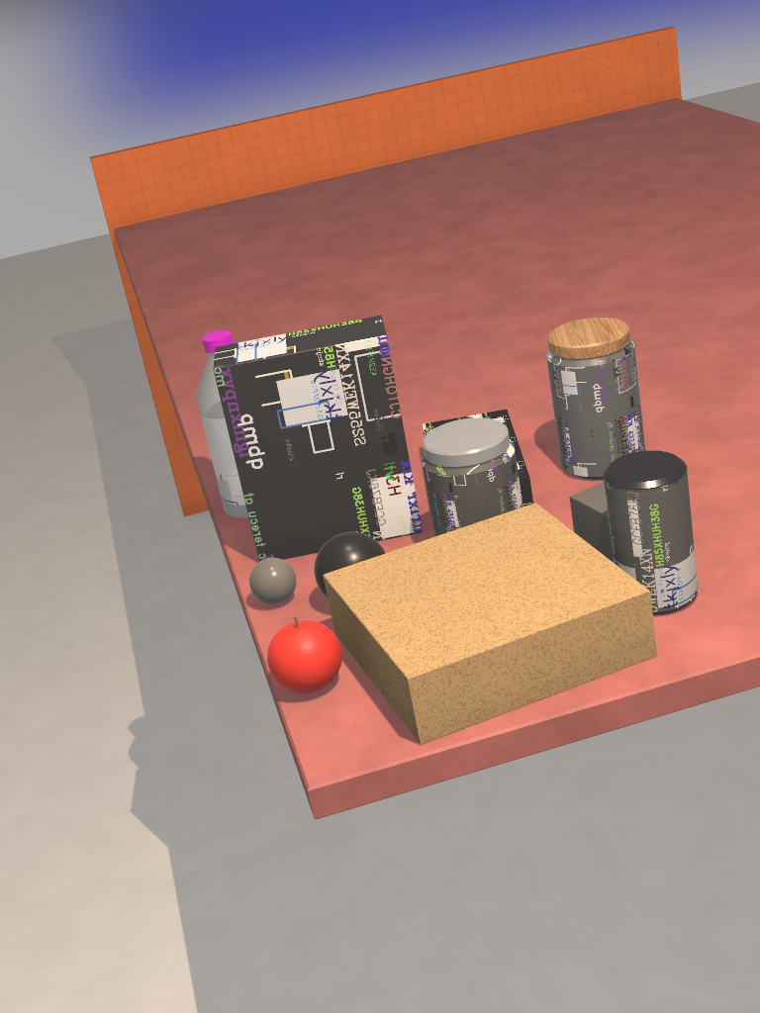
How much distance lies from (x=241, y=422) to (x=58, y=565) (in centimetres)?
173.8

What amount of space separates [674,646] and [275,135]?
6.311 feet

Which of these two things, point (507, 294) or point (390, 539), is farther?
point (507, 294)

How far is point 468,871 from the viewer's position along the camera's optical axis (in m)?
1.885

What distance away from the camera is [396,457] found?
4.392ft

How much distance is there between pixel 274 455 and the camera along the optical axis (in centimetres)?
132.9

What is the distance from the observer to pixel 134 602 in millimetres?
2742

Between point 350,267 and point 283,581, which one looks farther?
point 350,267

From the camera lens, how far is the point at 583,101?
291.8cm

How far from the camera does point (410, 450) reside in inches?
61.35

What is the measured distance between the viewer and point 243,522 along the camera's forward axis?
1466mm

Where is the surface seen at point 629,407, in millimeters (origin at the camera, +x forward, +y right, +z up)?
(1382, 243, 97)

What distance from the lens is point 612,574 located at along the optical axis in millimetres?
1119

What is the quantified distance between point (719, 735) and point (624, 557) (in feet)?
3.240

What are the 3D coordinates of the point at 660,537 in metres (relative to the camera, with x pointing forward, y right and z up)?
(1.131, 0.223, -0.025)

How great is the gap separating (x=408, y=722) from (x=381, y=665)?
0.052m

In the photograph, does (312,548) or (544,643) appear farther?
(312,548)

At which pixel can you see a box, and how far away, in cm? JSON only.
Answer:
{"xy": [488, 619], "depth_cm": 109.0}
